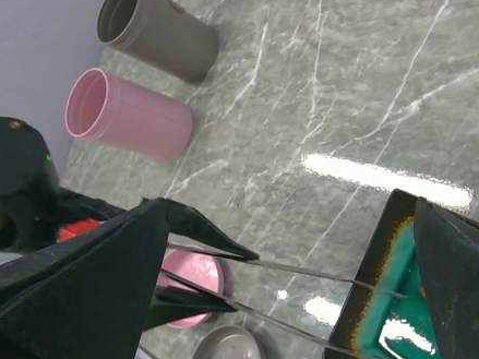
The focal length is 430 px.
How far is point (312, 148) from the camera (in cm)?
56.5
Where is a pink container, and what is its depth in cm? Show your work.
Pixel: (112, 111)
Edge pixels: (121, 148), (137, 85)
Apparent size = √((137 - 121)² + (148 - 85)²) = 65 px
Real size ≈ 9.6 cm
Depth = focal length · real size / apparent size = 430 · 9.6 / 65 = 63.5 cm
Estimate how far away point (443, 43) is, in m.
0.496
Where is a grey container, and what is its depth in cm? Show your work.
Pixel: (141, 22)
Edge pixels: (144, 61), (173, 2)
Apparent size = √((173 - 144)² + (61 - 2)²) = 66 px
Real size ≈ 9.9 cm
Depth = focal length · real size / apparent size = 430 · 9.9 / 66 = 64.5 cm
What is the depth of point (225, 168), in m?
0.645
